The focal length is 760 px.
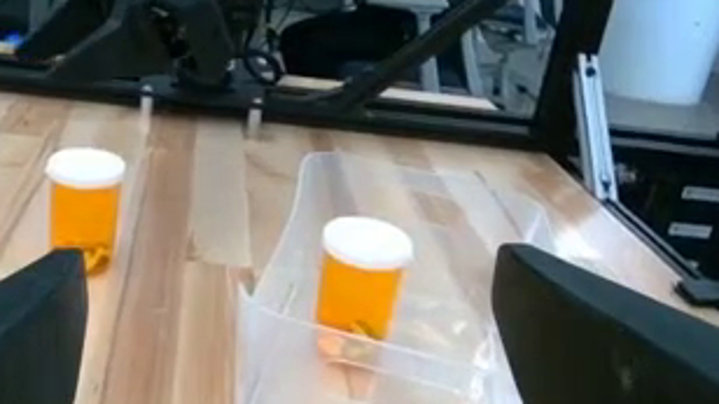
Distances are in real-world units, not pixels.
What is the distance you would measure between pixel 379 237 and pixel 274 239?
0.509 feet

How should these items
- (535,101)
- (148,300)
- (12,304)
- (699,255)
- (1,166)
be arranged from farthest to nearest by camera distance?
1. (699,255)
2. (535,101)
3. (1,166)
4. (148,300)
5. (12,304)

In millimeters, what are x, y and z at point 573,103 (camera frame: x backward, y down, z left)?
(-812, -102, -213)

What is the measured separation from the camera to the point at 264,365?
33.7 centimetres

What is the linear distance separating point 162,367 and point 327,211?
24.0cm

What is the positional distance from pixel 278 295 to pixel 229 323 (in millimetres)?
44

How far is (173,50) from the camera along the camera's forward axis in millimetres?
469

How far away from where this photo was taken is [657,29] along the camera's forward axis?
366.0cm

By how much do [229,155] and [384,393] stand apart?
15.34 inches

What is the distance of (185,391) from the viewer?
377 millimetres

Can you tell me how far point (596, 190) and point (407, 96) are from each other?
0.745 feet

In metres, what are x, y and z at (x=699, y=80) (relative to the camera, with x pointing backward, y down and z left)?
(-3.781, -0.574, -1.550)

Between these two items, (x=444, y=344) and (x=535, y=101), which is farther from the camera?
(x=535, y=101)

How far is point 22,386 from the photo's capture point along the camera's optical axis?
7.9cm

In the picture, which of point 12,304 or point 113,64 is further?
point 113,64

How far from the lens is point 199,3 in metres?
0.43

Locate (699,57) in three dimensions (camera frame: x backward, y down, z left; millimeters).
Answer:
(-3738, -676, -1537)

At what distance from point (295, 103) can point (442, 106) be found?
0.564 feet

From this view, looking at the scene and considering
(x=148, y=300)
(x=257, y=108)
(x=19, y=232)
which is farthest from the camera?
(x=257, y=108)

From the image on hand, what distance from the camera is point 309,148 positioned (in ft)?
2.39

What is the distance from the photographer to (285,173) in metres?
0.66

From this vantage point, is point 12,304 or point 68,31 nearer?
point 12,304

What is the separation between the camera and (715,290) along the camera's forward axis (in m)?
0.59
